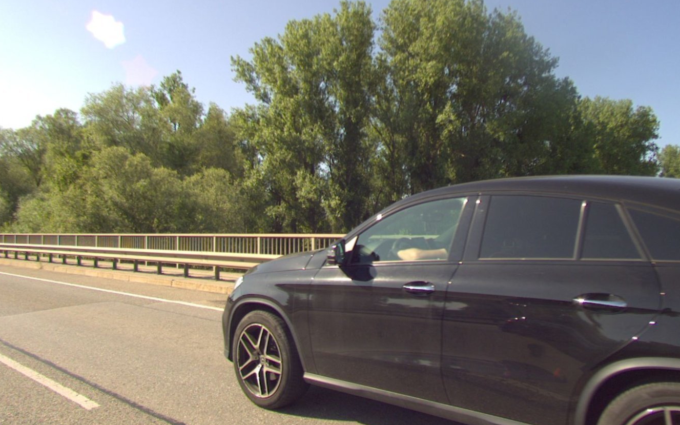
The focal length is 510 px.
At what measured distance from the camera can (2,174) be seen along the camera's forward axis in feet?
177

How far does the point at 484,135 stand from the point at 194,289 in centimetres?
4574

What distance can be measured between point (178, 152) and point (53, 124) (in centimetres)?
2135

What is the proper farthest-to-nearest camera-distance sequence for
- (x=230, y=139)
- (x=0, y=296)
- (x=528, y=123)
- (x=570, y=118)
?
(x=570, y=118) → (x=528, y=123) → (x=230, y=139) → (x=0, y=296)

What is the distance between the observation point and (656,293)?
7.03ft

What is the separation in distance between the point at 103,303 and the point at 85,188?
1748cm

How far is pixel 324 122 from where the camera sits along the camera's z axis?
5871cm

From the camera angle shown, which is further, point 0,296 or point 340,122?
point 340,122

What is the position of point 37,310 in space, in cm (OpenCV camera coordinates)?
(-573, 181, 974)

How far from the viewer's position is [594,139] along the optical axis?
6841cm

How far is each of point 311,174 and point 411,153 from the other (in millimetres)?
17405

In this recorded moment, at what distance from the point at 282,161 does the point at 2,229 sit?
30.0m

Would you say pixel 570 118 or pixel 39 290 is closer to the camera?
pixel 39 290

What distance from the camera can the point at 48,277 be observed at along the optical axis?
17.0 metres

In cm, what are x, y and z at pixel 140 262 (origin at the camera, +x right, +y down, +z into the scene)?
(-529, 128, 1362)

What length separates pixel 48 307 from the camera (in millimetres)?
9970

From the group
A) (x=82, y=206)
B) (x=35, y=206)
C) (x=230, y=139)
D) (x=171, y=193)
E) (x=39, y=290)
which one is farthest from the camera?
(x=35, y=206)

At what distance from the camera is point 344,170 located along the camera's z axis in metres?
62.2

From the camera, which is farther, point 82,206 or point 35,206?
point 35,206

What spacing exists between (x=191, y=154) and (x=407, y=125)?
2284 cm

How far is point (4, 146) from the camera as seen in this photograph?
190 feet

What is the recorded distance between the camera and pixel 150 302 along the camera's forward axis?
1037 cm

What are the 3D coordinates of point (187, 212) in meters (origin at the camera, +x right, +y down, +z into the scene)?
(-7.60, 0.00, 25.61)
